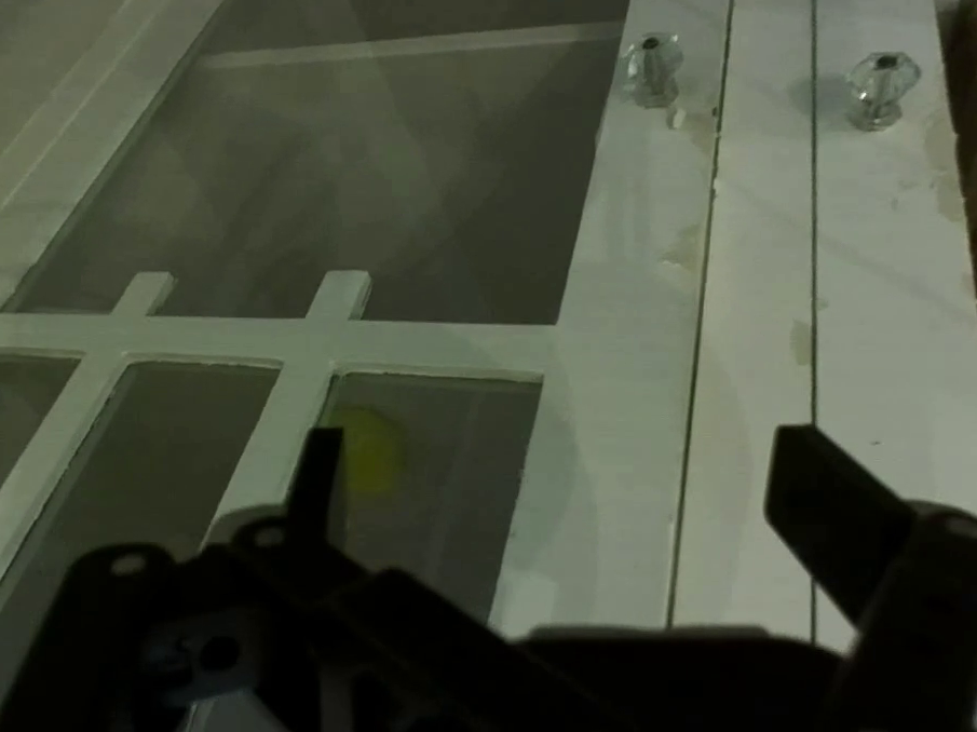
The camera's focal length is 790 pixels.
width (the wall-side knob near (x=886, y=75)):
2.6 cm.
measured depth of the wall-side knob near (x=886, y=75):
37.5 cm.
